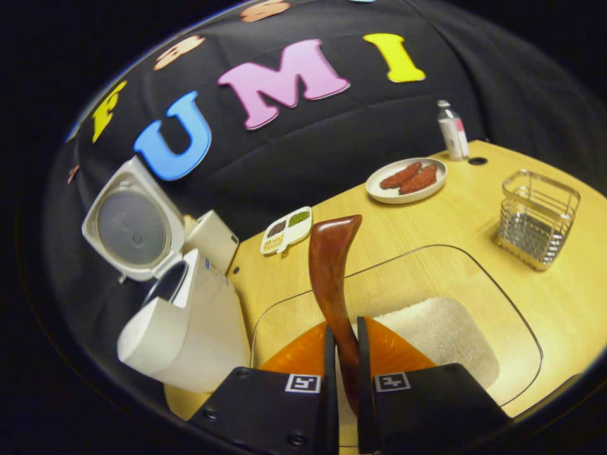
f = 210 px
From the camera, the spot at pixel (287, 182) is more distant than the spot at pixel (398, 239) by 355 mm.
From where the picture was taken, the spot at pixel (482, 305) is about 138 mm away.
Looking at the spot at pixel (378, 346) and the spot at pixel (487, 300), the camera sits closer to the spot at pixel (378, 346).
As the crow flies, the spot at pixel (394, 286) to the spot at pixel (497, 200) is 256 mm.
The direct distance between the spot at pixel (487, 300) and the spot at pixel (482, 305) works out to 9 mm.
